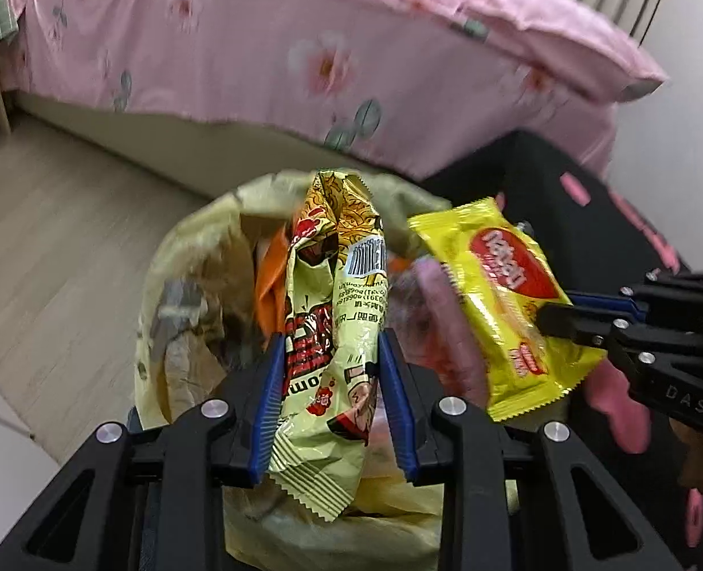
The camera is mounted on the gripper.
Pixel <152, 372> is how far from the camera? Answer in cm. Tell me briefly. Roughly 13.1 centimetres.
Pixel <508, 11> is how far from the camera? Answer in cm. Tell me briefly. Roughly 32.7 centimetres.
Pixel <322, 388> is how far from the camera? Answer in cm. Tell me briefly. Roughly 11.1 centimetres.
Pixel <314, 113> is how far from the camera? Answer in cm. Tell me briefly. Roughly 53.6 centimetres.
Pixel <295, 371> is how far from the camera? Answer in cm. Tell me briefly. Roughly 11.5 centimetres.
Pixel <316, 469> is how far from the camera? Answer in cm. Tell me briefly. Roughly 10.1 centimetres.
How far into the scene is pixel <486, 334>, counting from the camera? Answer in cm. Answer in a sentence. The depth is 16.2 centimetres.
